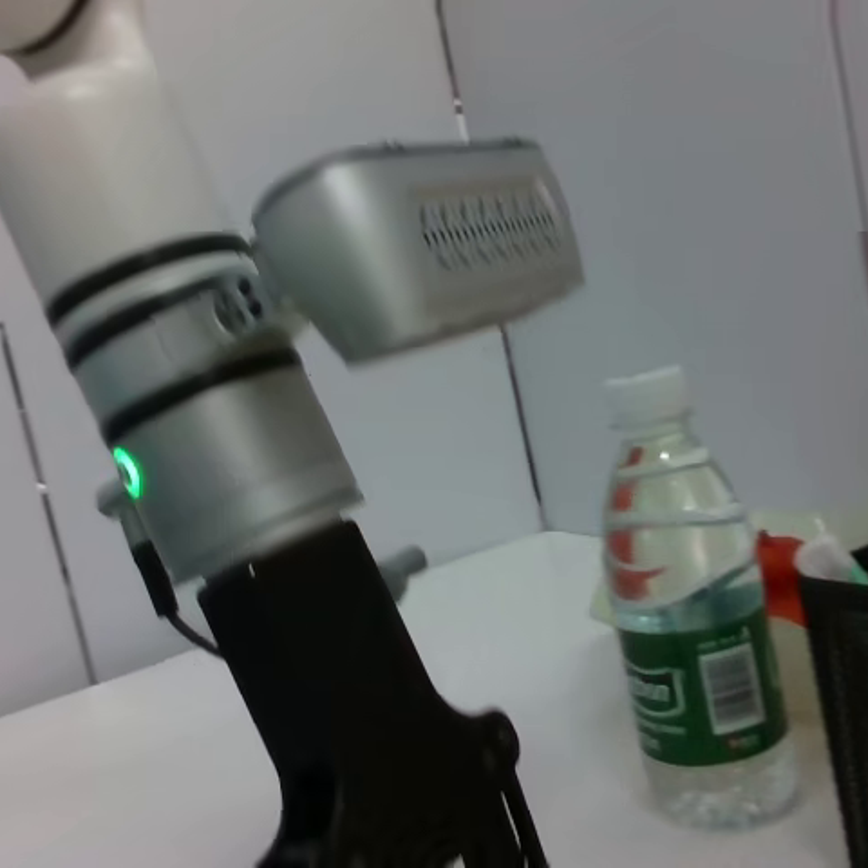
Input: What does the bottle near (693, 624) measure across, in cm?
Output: 6.0 centimetres
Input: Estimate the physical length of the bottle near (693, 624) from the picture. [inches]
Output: 7.0 inches
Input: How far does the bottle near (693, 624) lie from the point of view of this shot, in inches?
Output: 16.2 inches
